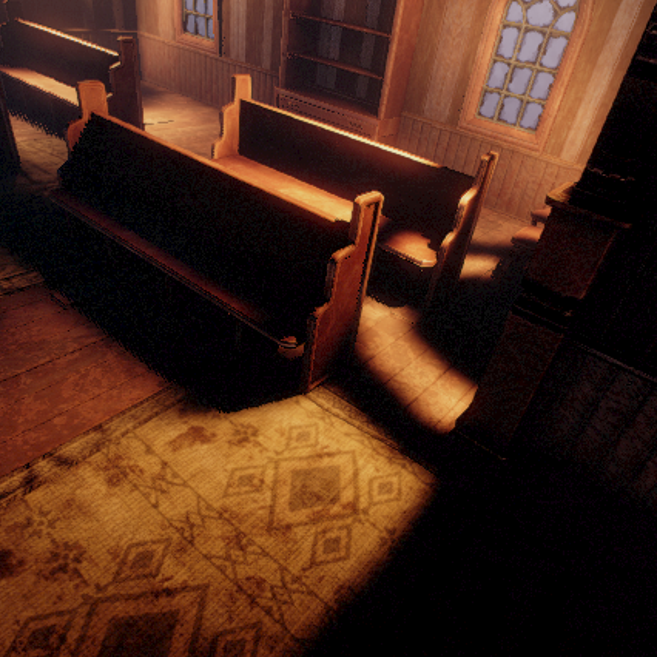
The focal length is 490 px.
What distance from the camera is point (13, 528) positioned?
7.66ft

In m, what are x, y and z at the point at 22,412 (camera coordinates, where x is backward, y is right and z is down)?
(-2.97, -1.84, 0.52)

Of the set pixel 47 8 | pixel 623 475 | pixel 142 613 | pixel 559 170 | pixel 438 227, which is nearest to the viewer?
pixel 142 613

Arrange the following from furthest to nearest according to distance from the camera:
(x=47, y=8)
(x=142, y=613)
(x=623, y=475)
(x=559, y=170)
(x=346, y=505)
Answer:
(x=47, y=8), (x=559, y=170), (x=623, y=475), (x=346, y=505), (x=142, y=613)

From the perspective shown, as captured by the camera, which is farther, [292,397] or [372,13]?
[372,13]

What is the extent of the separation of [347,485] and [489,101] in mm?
16159

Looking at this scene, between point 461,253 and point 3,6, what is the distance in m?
8.91

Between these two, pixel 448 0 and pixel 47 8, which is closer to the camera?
pixel 448 0

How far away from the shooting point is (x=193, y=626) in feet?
6.76

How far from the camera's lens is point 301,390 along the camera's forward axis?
3.37 metres

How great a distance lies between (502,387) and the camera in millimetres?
2776

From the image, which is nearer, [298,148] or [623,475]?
[623,475]

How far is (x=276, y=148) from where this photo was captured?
17.9ft

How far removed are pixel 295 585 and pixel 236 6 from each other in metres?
9.15

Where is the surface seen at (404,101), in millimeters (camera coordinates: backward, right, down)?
(-7251, 1098, -3221)

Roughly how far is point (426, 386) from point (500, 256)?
105 inches

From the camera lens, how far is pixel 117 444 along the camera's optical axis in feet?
9.22

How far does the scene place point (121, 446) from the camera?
280cm

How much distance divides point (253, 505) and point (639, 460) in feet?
7.35

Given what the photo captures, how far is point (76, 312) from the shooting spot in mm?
3852

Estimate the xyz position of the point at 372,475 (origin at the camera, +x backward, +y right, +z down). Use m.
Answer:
(-2.84, 0.26, 0.87)

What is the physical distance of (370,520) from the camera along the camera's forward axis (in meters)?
2.59

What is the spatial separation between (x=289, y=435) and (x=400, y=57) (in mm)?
5724
